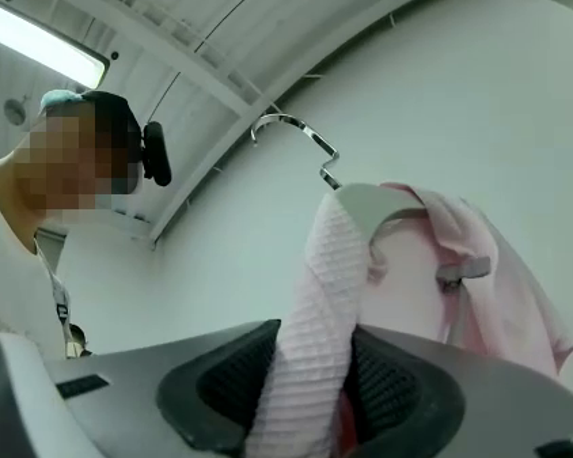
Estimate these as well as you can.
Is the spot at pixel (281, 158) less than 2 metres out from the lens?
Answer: Yes.
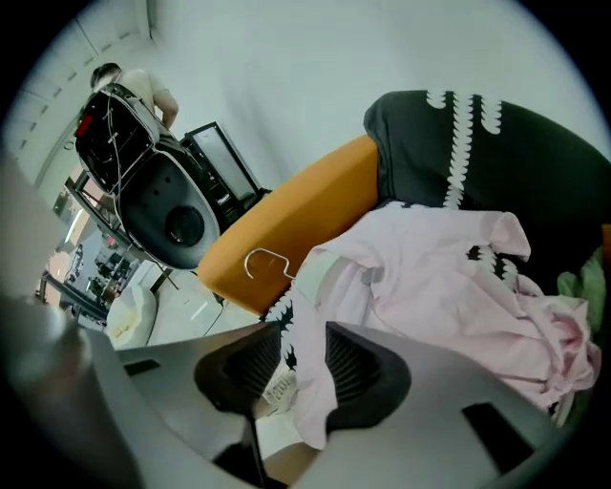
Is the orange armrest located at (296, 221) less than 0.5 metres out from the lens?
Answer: Yes.
